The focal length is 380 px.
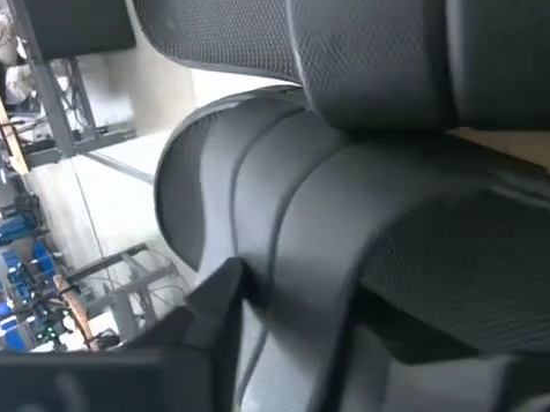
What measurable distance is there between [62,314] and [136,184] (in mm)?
1193

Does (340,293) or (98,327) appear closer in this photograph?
(340,293)

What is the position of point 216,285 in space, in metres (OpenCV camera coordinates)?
(-0.013, 0.018, 0.084)

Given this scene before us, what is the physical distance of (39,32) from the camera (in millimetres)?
1863

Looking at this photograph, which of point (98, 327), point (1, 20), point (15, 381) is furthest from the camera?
point (98, 327)

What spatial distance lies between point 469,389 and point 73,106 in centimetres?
297.2

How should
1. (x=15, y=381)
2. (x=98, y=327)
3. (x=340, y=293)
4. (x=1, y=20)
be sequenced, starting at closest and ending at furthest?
(x=15, y=381) < (x=340, y=293) < (x=1, y=20) < (x=98, y=327)

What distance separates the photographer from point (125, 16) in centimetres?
211.8

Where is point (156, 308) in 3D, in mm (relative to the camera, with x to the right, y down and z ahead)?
(-1100, 953, 3371)

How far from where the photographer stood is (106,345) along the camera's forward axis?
292.7cm

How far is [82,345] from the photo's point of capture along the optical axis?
8.962 feet

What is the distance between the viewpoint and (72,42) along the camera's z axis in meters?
1.973

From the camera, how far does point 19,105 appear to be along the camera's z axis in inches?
86.97

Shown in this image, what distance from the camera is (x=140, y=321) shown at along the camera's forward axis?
3.106 metres

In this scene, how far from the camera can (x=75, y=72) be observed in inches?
93.71

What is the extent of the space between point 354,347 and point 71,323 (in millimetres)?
3311

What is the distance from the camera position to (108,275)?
10.752 feet

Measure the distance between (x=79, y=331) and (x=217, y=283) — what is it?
3.219m

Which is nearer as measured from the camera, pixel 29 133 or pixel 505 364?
pixel 505 364

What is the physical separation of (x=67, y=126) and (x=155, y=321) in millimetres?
1754

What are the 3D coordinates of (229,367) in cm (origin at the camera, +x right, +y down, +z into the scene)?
(-0.9, 3.2, 7.3)

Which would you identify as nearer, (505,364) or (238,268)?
(505,364)

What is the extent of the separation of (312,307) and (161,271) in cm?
320.0
